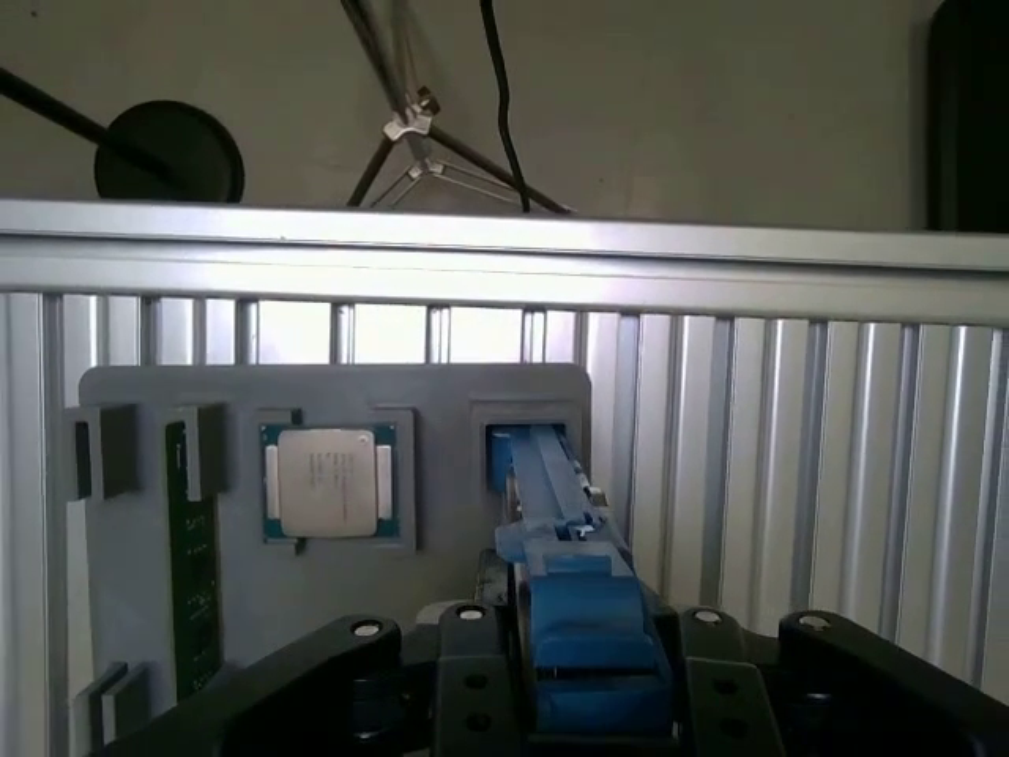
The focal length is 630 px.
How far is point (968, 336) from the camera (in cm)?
27.1
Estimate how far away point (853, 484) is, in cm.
27.0
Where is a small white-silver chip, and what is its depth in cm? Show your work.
Pixel: (323, 464)
Endpoints: (327, 429), (327, 536)
Apparent span = 536 - 429 = 107 px
Physical span ≈ 4.2 cm
Distance = focal length × physical span / apparent span = 630 × 4.2 / 107 = 24.7 cm
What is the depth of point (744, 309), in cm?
26.7
